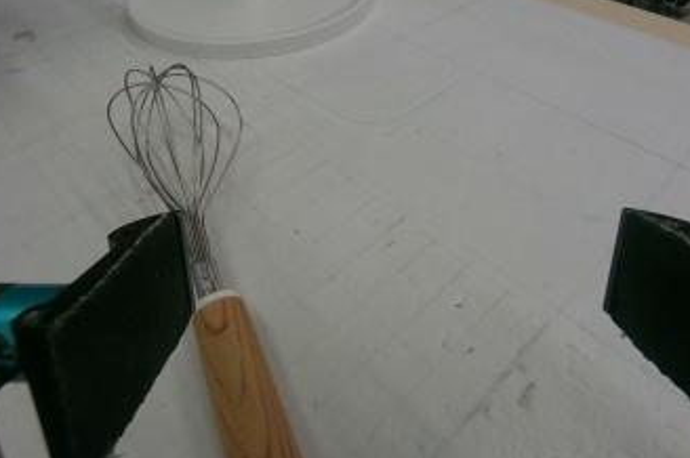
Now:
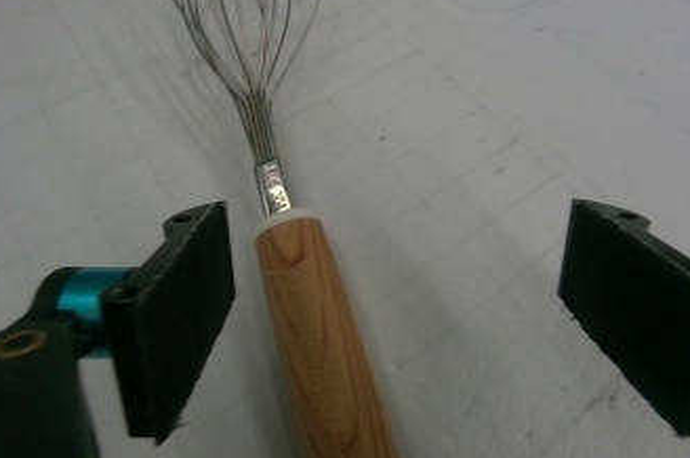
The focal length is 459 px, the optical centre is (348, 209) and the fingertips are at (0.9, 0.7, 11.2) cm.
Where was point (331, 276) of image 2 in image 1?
[249, 337]
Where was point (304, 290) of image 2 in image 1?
[227, 350]
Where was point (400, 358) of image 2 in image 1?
[315, 401]
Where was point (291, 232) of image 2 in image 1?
[217, 308]
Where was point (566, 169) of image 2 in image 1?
[443, 235]
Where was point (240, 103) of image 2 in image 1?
[182, 219]
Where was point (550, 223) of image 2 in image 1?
[431, 279]
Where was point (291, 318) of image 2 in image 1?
[217, 374]
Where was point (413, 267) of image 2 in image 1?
[323, 328]
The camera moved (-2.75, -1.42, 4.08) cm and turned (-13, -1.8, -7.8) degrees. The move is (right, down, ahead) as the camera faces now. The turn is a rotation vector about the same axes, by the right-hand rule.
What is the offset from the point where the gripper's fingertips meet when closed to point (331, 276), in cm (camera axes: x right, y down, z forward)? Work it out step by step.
In image 1: (249, 337)
Lens distortion: small
Corrected for the turn = (249, 337) rotated by (13, 1.8, 7.8) degrees = (258, 217)
Parallax in x = 258 − 331 = -73 px
Pixels from centre = 258 − 348 = -90 px
Depth = (focal length × move right − pixels from centre × move ahead) ÷ parallax = (459 × (-2.75) − (-90) × 4.08) ÷ (-73) = (-1262.25 − (-367.2)) ÷ (-73) = -895.05 ÷ (-73) = 12.3 cm
Right of the camera = (x − centre x) × depth ÷ focal length = (331 − 348) × 12.3 ÷ 459 = -0.5 cm
Down from the camera = (y − centre y) × depth ÷ focal length = (276 − 209) × 12.3 ÷ 459 = 1.8 cm
From the fingertips = (right, down, depth) − fingertips = (-0.5, 1.8, 12.3) − (0.9, 0.7, 11.2) = (-1.4, 1.1, 1.1) cm
Would closing now pinch that exact spot? maybe
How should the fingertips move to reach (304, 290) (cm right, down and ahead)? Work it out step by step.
In image 1: (227, 350)
Lens distortion: small
Corrected for the turn = (227, 350) rotated by (13, 1.8, 7.8) degrees = (236, 226)
Parallax in x = 236 − 304 = -68 px
Pixels from centre = 236 − 348 = -112 px
Depth = (focal length × move right − pixels from centre × move ahead) ÷ parallax = (459 × (-2.75) − (-112) × 4.08) ÷ (-68) = (-1262.25 − (-456.96)) ÷ (-68) = -805.29 ÷ (-68) = 11.8 cm
Right of the camera = (x − centre x) × depth ÷ focal length = (304 − 348) × 11.8 ÷ 459 = -1.1 cm
Down from the camera = (y − centre y) × depth ÷ focal length = (290 − 209) × 11.8 ÷ 459 = 2.1 cm
From the fingertips = (right, down, depth) − fingertips = (-1.1, 2.1, 11.8) − (0.9, 0.7, 11.2) = (-2.0, 1.4, 0.6) cm
Would closing now pinch that exact spot? maybe
